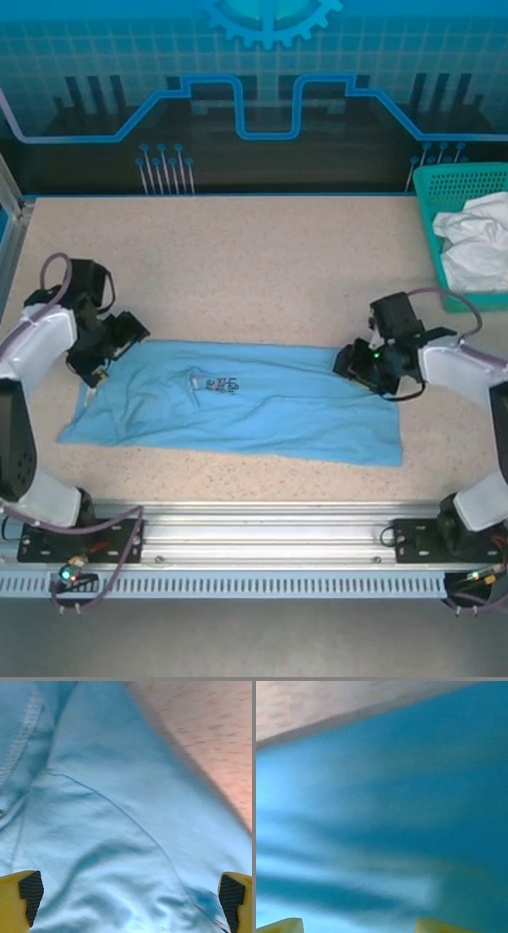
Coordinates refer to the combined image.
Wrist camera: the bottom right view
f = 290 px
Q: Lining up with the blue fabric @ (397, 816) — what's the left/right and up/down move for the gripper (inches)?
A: right: 0.5 inches, up: 1.2 inches
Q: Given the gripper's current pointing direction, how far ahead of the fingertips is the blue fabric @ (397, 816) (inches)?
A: ~0.9 inches
